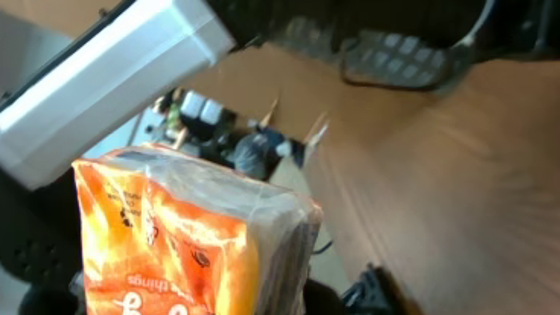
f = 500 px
How far does pixel x=466, y=251 lie from the point of view of this shot? I need it in metres. Answer: 0.517
Find out if pixel x=510, y=168 is farther than 1 m from the camera Answer: No.
Is pixel x=460, y=120 less than 0.26 m away from where the picture was taken? Answer: No.
How far away does pixel x=122, y=61 sit from the point where this was shot? I need it in metres. Answer: 0.289
which one is more distant pixel x=557, y=107 or pixel x=169, y=187 Answer: pixel x=557, y=107
What distance separates pixel x=448, y=44 from the camera? I need it in metres. Answer: 0.313
